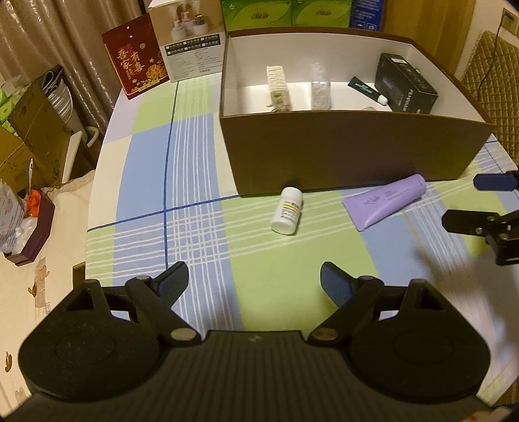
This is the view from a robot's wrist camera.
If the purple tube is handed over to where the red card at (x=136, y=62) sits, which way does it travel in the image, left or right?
left

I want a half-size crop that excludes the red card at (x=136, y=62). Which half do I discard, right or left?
left

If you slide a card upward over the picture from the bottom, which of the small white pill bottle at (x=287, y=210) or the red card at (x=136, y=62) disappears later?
the red card

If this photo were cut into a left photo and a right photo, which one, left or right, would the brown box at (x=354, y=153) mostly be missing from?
left

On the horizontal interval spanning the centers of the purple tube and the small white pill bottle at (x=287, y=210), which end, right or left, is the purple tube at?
right

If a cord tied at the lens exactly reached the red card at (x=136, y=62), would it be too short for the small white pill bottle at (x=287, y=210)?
no

